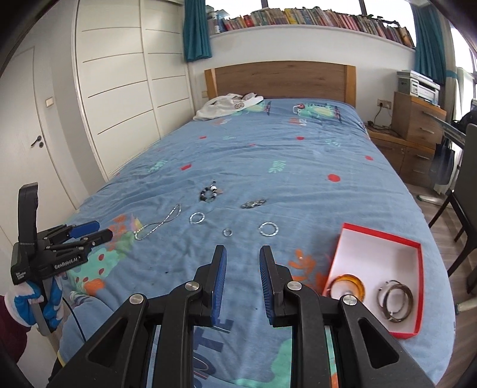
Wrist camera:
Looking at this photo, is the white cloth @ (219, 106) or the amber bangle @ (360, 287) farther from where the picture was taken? the white cloth
